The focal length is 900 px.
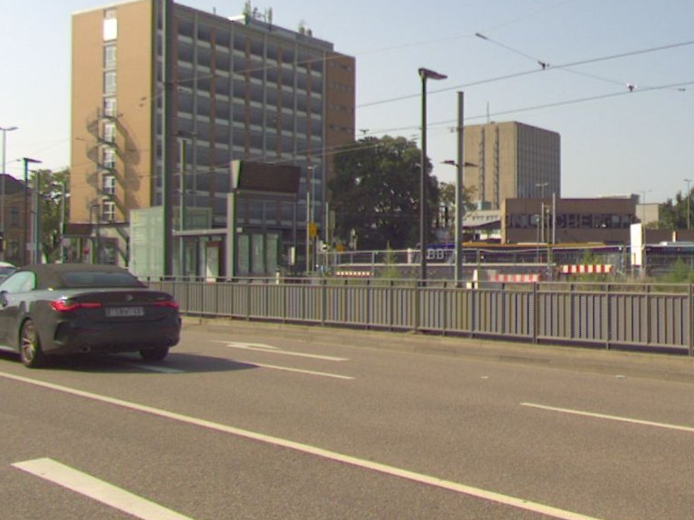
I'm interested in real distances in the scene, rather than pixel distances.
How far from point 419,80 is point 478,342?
475 cm

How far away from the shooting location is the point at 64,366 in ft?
40.2

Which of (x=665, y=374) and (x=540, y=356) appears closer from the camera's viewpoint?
(x=665, y=374)

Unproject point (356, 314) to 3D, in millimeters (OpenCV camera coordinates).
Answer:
(231, 1000, 17373)

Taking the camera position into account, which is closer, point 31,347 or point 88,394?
point 88,394

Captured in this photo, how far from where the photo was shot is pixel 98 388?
36.5ft

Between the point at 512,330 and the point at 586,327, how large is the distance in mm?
1481

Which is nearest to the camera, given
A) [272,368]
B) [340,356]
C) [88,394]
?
[88,394]

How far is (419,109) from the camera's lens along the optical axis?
16.1m

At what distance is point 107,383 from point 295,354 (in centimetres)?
478

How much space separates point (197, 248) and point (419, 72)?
101 ft

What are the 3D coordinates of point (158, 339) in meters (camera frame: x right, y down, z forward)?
(-2.32, 0.98, 12.19)

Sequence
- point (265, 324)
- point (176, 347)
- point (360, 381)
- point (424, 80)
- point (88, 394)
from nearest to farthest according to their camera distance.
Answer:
point (88, 394), point (360, 381), point (176, 347), point (424, 80), point (265, 324)

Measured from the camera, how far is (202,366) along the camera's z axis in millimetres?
13709

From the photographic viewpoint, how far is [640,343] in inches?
477

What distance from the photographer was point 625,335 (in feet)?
40.4

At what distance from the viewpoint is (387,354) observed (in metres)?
15.6

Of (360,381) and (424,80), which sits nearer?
(360,381)

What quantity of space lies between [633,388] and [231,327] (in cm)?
1178

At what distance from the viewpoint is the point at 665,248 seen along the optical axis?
67.3 m

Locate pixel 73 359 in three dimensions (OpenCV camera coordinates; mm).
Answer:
(-3251, 1179, 11913)

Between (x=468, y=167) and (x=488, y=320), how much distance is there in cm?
1675

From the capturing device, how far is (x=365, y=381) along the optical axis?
448 inches
